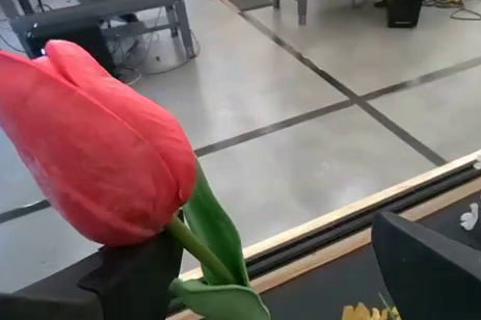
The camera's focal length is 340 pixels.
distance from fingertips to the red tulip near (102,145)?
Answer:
61 mm
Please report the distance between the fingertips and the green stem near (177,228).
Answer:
35 mm
